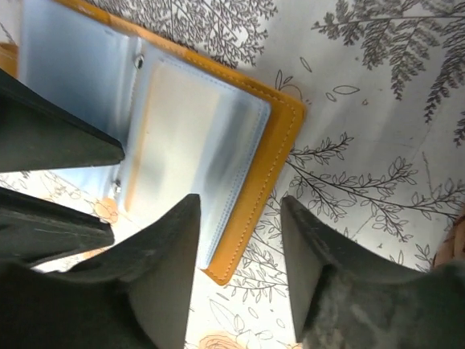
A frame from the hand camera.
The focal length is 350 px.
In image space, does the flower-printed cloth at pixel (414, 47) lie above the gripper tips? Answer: Yes.
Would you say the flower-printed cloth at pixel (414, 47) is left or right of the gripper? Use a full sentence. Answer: To grasp the flower-printed cloth at pixel (414, 47), the jaws have to slide right.
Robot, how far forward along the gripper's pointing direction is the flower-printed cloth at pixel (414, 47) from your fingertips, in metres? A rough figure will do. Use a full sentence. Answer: Depth-wise, along the approach, the flower-printed cloth at pixel (414, 47) lies in front of the fingers by 0.02 m.
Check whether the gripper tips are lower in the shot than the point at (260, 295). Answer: No.
